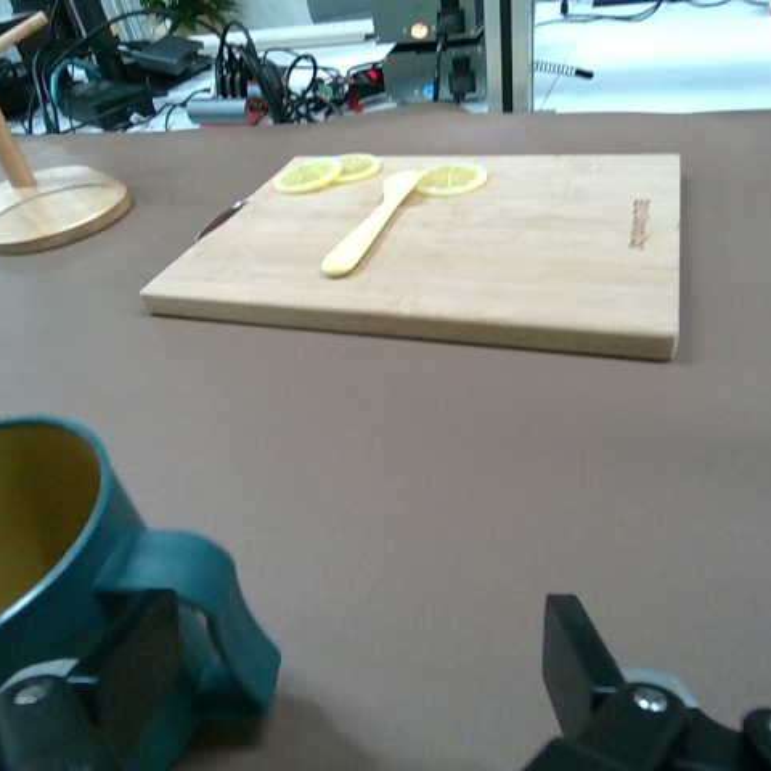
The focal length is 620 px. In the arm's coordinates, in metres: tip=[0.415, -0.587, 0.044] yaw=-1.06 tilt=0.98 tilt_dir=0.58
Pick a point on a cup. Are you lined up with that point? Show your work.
Cup: pixel (16, 537)
Going straight down, the gripper lands at: (391, 717)
Offset right in the picture ~ -0.115 m
Offset up in the picture ~ 0.039 m
Picture right, in the arm's axes = (cos(yaw), sin(yaw)) = (cos(-1.06), sin(-1.06)) = (0.489, -0.872)
Picture up, in the arm's axes = (-sin(yaw), cos(yaw)) = (0.872, 0.489)
Move = offset right * picture right + offset up * picture up = -0.115 * (0.489, -0.872) + 0.039 * (0.872, 0.489) = (-0.022, 0.119) m
Target = tip + move = (0.415, -0.587) + (-0.022, 0.119) = (0.393, -0.468) m
Length of the move = sqrt((-0.022)**2 + 0.119**2) = 0.121 m
Lined up (within 0.02 m)? 0.121 >= 0.02, so no
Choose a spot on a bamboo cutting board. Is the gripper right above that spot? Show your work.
Bamboo cutting board: pixel (554, 257)
Going straight down, the gripper lands at: (391, 717)
Offset right in the picture ~ 0.102 m
Offset up in the picture ~ 0.252 m
Picture right, in the arm's axes = (cos(yaw), sin(yaw)) = (cos(-1.06), sin(-1.06)) = (0.489, -0.872)
Picture up, in the arm's axes = (-sin(yaw), cos(yaw)) = (0.872, 0.489)
Move = offset right * picture right + offset up * picture up = 0.102 * (0.489, -0.872) + 0.252 * (0.872, 0.489) = (0.270, 0.034) m
Target = tip + move = (0.415, -0.587) + (0.270, 0.034) = (0.685, -0.553) m
Length of the move = sqrt(0.270**2 + 0.034**2) = 0.272 m
Lined up (within 0.02 m)? 0.272 >= 0.02, so no
